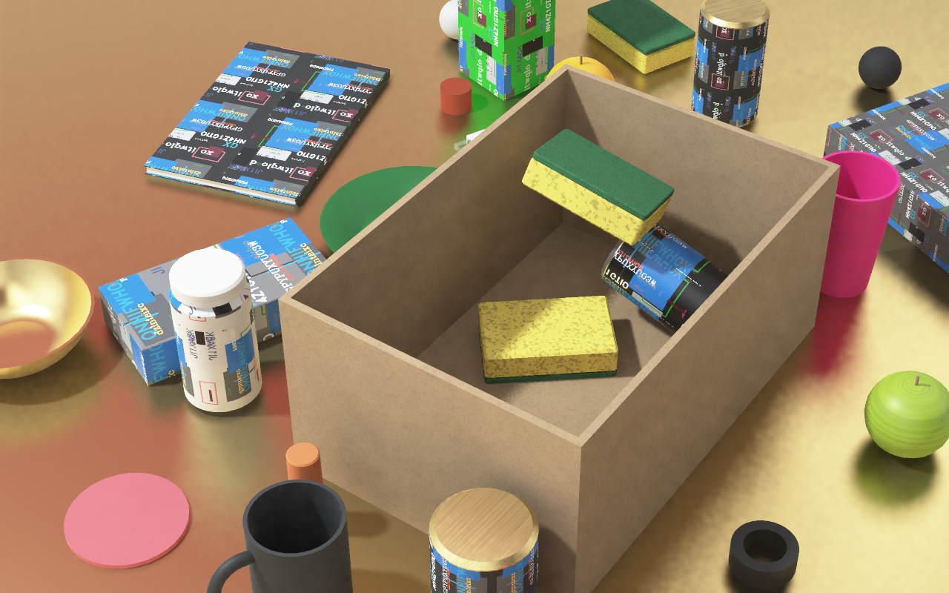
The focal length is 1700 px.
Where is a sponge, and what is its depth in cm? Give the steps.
Location: (547, 339)
Opposite edges: (480, 343), (614, 335)
Apparent span = sqrt((614 - 480)**2 + (343 - 335)**2) = 134 px
Real span ~ 11.1 cm
Depth = focal length * real span / apparent span = 1700 * 11.1 / 134 = 140.8 cm
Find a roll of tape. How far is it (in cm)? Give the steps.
Location: (759, 569)
Opposite edges: (729, 549), (797, 560)
Apparent span = sqrt((797 - 729)**2 + (560 - 549)**2) = 69 px
Real span ~ 4.9 cm
Depth = focal length * real span / apparent span = 1700 * 4.9 / 69 = 120.7 cm
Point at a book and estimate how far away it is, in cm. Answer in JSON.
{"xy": [269, 124], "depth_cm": 167.8}
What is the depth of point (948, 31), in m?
1.818
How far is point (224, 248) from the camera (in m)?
1.481
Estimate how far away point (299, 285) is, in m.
1.242
